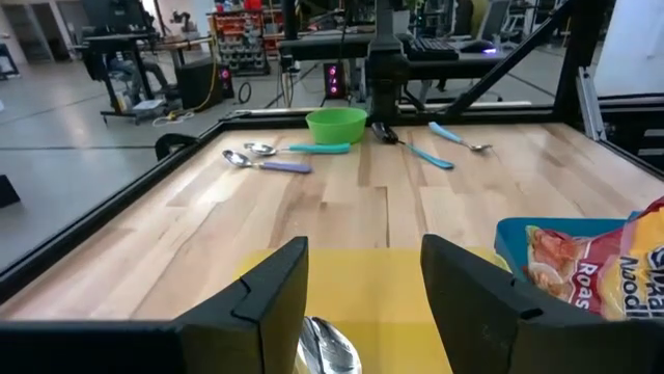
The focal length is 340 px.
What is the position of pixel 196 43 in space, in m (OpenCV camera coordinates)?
(-1.828, -1.943, 4.403)

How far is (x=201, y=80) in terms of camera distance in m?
4.299

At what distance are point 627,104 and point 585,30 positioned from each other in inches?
8.02

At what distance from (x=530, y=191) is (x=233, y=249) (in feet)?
1.262

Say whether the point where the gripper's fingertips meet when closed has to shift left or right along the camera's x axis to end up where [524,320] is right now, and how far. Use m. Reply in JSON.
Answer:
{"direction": "right", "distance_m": 0.023}

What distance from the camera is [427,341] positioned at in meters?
0.253

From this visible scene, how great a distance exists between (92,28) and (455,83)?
4192 mm

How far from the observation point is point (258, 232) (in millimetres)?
401

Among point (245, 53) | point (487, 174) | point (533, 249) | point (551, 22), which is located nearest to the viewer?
point (533, 249)

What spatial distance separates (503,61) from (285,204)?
1.738 ft

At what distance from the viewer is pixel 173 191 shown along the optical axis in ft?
1.688

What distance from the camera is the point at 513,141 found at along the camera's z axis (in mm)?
604

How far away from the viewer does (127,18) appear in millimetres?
3688

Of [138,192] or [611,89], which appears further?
[611,89]

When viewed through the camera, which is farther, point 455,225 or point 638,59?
point 638,59

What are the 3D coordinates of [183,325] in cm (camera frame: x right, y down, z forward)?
(-1.7, 1.5, 3.7)

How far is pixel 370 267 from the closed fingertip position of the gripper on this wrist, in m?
0.196

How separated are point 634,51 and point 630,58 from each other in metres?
0.065

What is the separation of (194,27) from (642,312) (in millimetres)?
5674

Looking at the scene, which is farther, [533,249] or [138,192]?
[138,192]

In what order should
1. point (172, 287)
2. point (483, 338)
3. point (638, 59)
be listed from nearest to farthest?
point (483, 338) → point (172, 287) → point (638, 59)

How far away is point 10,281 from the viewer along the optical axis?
1.077 feet

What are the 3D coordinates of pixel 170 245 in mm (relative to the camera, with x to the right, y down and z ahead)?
(-191, 64, 388)

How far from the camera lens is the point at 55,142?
12.180ft

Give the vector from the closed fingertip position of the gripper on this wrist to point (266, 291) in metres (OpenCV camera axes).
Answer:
(-0.024, 0.002, -0.040)

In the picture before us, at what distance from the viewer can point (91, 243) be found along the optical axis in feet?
1.310

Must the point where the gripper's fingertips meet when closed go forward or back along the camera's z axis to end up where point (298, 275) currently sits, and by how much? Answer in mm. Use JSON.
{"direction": "back", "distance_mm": 22}
